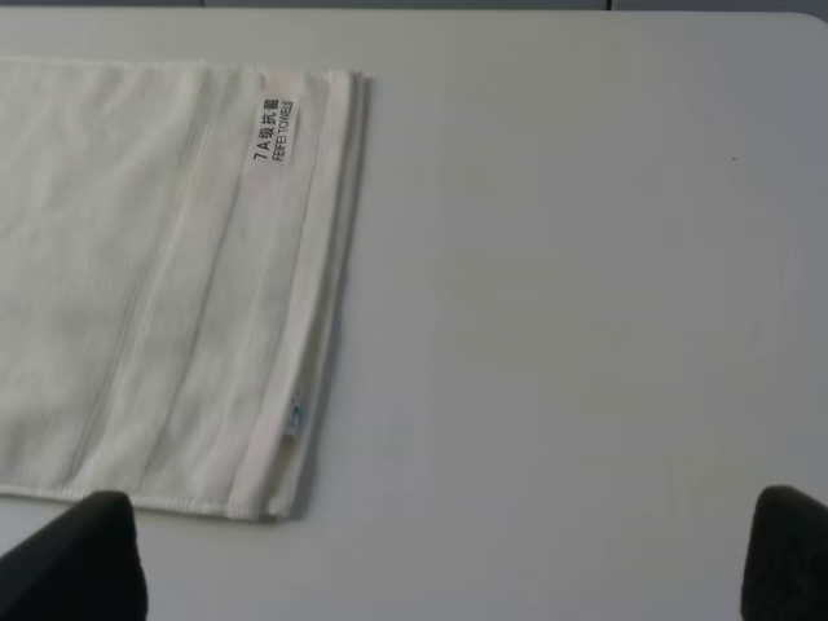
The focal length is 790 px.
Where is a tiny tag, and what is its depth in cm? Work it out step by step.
Pixel: (272, 145)
Edges: (254, 129), (293, 135)
Apparent size = √((293 - 254)² + (135 - 129)²) = 39 px
True size ≈ 2.7 cm
Distance = focal length · true size / apparent size = 790 · 2.7 / 39 = 54.7 cm
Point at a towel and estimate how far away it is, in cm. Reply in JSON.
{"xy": [176, 197], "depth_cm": 49.5}
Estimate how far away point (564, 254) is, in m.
0.473
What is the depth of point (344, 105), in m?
0.535
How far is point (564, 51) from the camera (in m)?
0.566
